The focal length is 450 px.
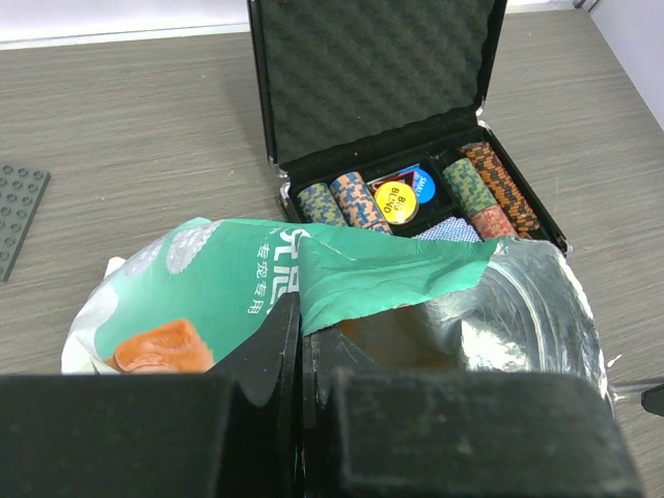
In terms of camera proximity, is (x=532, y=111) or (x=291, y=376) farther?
(x=532, y=111)

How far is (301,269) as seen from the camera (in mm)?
157

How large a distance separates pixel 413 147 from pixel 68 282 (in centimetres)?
42.0

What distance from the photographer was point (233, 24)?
0.623m

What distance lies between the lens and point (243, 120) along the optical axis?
0.564 metres

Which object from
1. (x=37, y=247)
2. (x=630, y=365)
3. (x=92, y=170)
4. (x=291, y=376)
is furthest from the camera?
(x=630, y=365)

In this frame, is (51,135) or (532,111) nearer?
(51,135)

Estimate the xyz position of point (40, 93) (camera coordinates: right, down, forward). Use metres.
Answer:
(-0.350, -0.187, 0.516)

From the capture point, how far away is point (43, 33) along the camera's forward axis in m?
0.545

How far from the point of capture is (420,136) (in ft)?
1.865

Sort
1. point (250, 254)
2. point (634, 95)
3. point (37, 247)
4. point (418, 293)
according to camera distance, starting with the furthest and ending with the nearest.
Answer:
point (634, 95), point (37, 247), point (250, 254), point (418, 293)

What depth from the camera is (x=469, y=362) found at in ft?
0.697

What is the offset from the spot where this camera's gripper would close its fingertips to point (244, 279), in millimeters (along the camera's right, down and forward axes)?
(-26, -6, 39)

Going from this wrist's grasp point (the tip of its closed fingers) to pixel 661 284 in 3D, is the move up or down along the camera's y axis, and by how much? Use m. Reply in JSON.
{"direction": "down", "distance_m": 0.029}

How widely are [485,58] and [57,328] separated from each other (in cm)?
56.9

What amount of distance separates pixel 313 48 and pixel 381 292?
0.374 meters

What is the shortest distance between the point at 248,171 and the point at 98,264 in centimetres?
19.9

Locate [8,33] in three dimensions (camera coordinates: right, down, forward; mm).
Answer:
(-402, -268, 531)

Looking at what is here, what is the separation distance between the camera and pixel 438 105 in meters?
0.572

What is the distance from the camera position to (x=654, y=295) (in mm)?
603

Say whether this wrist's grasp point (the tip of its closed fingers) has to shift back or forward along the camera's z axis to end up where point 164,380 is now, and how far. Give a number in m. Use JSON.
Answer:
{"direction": "back", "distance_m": 0.115}

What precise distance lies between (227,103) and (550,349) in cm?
49.2

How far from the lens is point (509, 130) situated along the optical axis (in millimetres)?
658

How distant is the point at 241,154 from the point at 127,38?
22.8cm

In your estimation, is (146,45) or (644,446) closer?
(644,446)

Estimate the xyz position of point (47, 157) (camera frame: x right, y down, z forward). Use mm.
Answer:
(-324, -104, 488)

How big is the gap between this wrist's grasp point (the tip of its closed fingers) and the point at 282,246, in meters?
0.038
